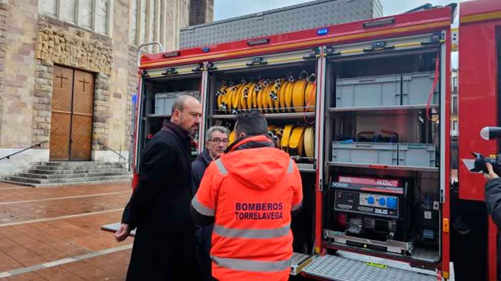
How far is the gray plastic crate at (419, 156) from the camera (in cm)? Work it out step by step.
Edges: (398, 154), (435, 155)
True span ≈ 36.2 cm
Span in the image = √((435 - 398)² + (155 - 154)²) = 37 px
Focal length ≈ 350 px
Distance = focal length · true span / span in the image = 350 · 36.2 / 37 = 342.4 cm
